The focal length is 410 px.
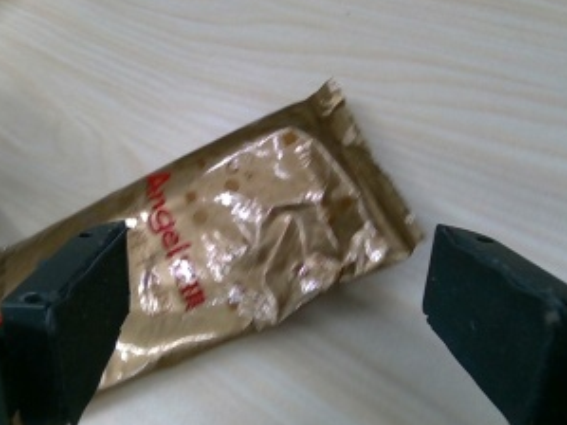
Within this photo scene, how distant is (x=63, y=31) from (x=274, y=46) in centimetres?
16.2

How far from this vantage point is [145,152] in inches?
8.65

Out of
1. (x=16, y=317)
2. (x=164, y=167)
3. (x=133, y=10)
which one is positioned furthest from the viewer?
(x=133, y=10)

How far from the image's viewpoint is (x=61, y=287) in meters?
0.064

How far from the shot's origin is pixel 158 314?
16.0 centimetres

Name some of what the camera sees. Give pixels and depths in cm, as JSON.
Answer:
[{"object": "packet", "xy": [243, 251], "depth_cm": 16.3}]

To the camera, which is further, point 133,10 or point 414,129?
point 133,10

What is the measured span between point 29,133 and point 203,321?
0.179 metres

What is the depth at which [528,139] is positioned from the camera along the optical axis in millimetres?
188

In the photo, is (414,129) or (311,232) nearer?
(311,232)

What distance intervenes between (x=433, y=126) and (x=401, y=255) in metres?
0.076

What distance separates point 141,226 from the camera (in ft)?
0.560

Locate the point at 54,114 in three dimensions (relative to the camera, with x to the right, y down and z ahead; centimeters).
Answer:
(-14.5, -6.2, 24.5)

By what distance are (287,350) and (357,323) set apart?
3.0cm

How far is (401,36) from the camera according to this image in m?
0.223

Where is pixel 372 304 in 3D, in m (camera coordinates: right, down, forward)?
(0.035, 0.037, 0.169)

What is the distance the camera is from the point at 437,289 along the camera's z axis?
9.7 centimetres

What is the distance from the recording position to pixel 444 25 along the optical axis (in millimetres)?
222
